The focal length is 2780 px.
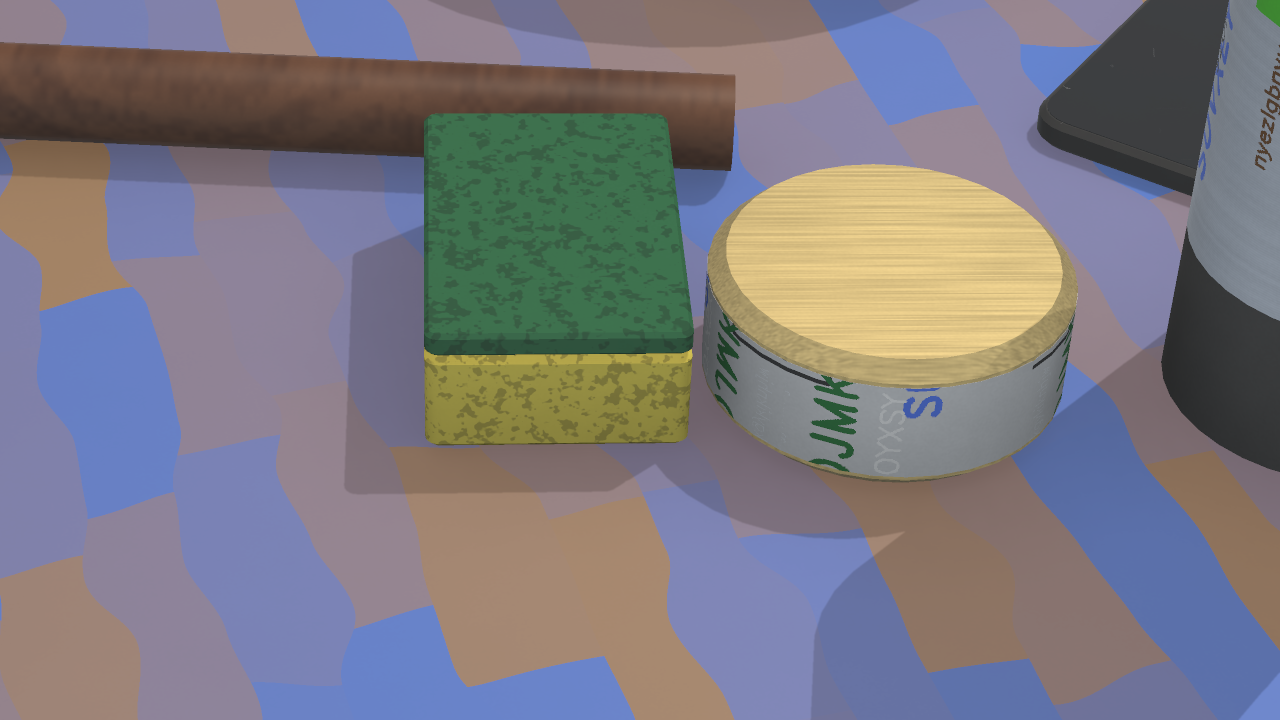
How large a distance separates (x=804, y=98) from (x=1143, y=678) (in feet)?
0.759

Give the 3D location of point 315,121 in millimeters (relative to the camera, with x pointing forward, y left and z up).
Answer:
(707, 83, 61)

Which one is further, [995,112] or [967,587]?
[995,112]

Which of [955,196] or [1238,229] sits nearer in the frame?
[1238,229]

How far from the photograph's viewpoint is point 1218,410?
637 millimetres

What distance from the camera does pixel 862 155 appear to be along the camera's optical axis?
733mm

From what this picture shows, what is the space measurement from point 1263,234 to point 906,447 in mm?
90

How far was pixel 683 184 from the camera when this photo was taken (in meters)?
0.719

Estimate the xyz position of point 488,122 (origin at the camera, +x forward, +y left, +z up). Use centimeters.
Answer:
(67.9, 3.7, 5.8)

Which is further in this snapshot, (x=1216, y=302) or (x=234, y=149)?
(x=234, y=149)

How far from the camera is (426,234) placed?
0.640 meters

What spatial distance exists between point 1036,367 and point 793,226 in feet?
0.221

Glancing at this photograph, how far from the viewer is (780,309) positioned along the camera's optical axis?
2.025 feet

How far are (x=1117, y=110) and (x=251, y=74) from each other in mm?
228

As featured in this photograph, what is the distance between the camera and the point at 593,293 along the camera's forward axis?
624 millimetres

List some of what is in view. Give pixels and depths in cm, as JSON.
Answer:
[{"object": "can", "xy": [887, 322], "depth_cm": 61.5}]

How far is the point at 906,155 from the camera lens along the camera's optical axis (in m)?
0.733

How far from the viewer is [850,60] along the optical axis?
0.771 metres
